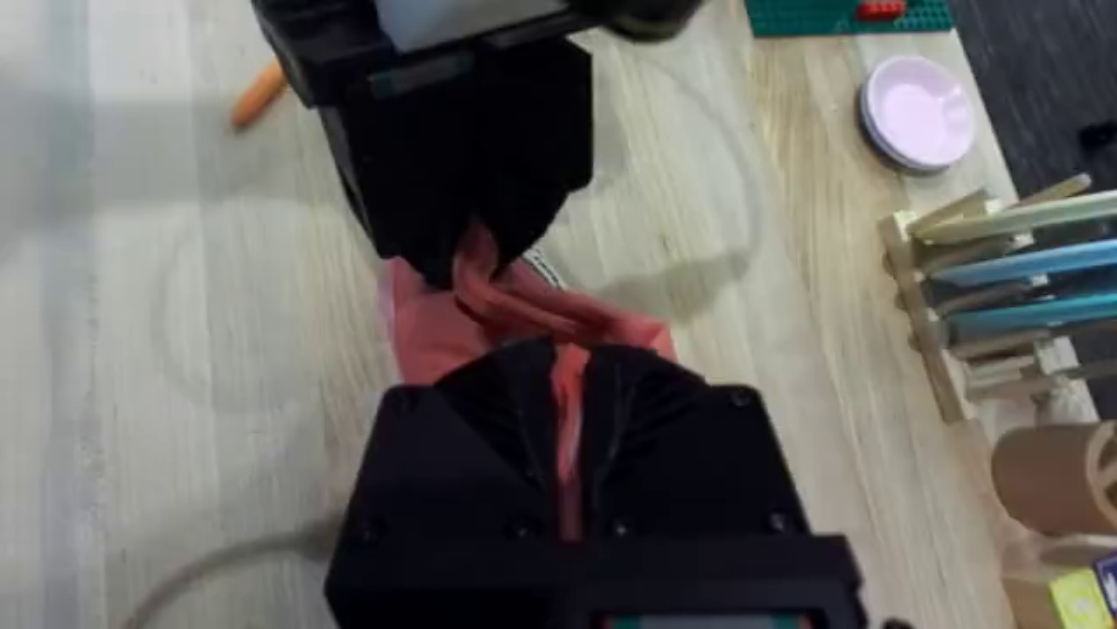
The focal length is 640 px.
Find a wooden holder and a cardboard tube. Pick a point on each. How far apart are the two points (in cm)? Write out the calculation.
Wooden holder: pixel (1002, 287), depth ~ 33.1 cm
Cardboard tube: pixel (1056, 481), depth ~ 33.6 cm
Difference across the image ~ 10.7 cm
Depth difference = 33.6 - 33.1 = 0.5 cm
Straight-line distance = sqrt(difference across the image**2 + depth difference**2) = sqrt(10.7**2 + 0.5**2) = 10.7 cm
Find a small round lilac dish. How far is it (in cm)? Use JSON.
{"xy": [924, 107], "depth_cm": 42.1}
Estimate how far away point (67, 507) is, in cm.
27.1
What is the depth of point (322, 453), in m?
0.298
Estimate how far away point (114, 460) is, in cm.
27.9
